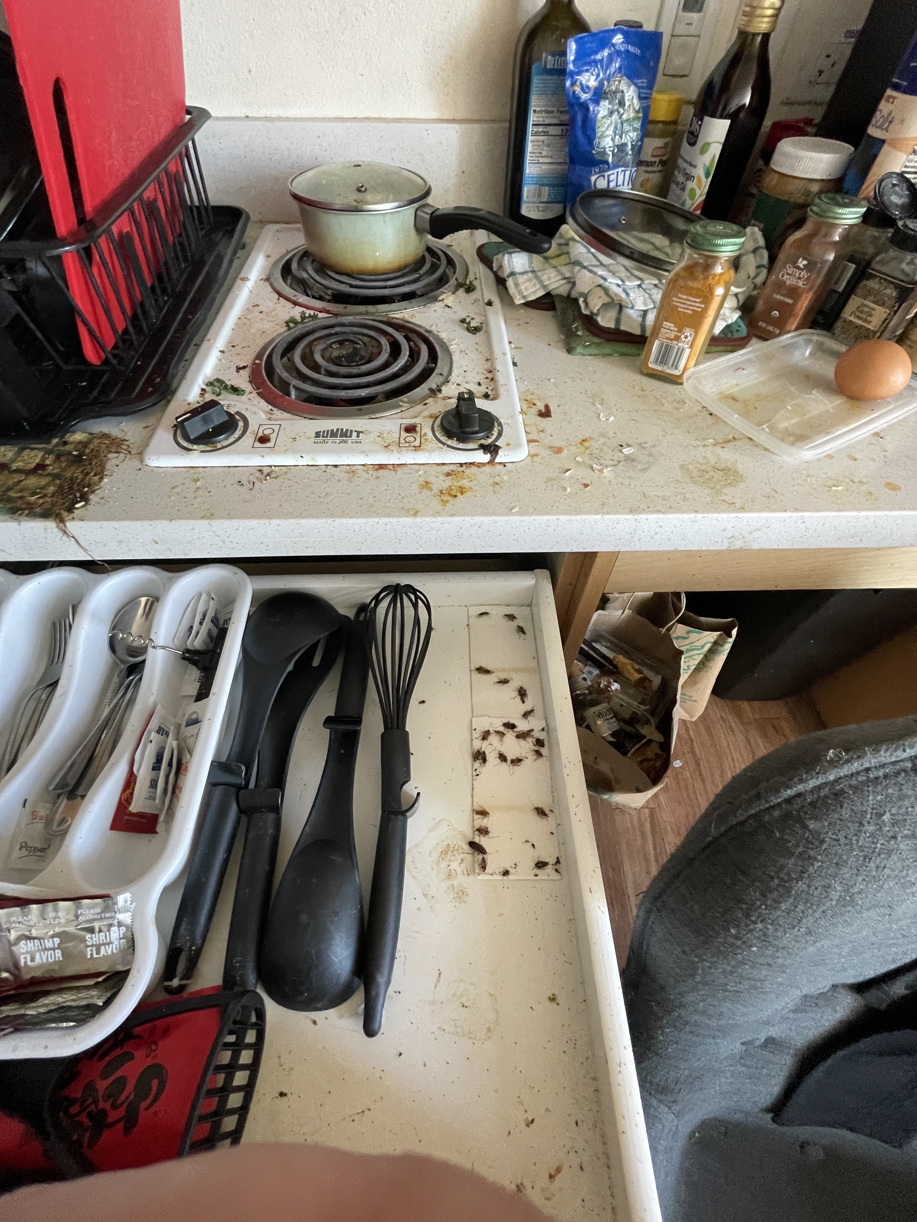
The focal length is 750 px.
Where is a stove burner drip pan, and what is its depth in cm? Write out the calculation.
Pixel: (368, 290)
Endpoints: (270, 285), (466, 278)
Apparent size = sqrt((466 - 270)^2 + (285 - 278)^2) = 196 px
Actual size ≈ 19.2 cm
Depth = focal length * actual size / apparent size = 750 * 19.2 / 196 = 73.5 cm
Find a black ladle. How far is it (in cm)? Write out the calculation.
Pixel: (221, 799)
Endpoints: (166, 990), (295, 590)
Apparent size = sqrt((295 - 166)^2 + (990 - 590)^2) = 420 px
Actual size ≈ 32.1 cm
Depth = focal length * actual size / apparent size = 750 * 32.1 / 420 = 57.3 cm
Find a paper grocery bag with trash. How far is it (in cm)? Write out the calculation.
Pixel: (641, 689)
Endpoints: (604, 797), (675, 594)
Apparent size = sqrt((675 - 604)^2 + (797 - 594)^2) = 215 px
Actual size ≈ 26.2 cm
Depth = focal length * actual size / apparent size = 750 * 26.2 / 215 = 91.4 cm
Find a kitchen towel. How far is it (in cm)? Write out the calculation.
Pixel: (616, 279)
Endpoints: (494, 269), (760, 284)
Apparent size = sqrt((760 - 494)^2 + (284 - 269)^2) = 266 px
Actual size ≈ 24.1 cm
Depth = focal length * actual size / apparent size = 750 * 24.1 / 266 = 68.0 cm
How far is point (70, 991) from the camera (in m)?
0.445
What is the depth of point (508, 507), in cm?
54.6
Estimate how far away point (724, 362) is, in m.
0.663
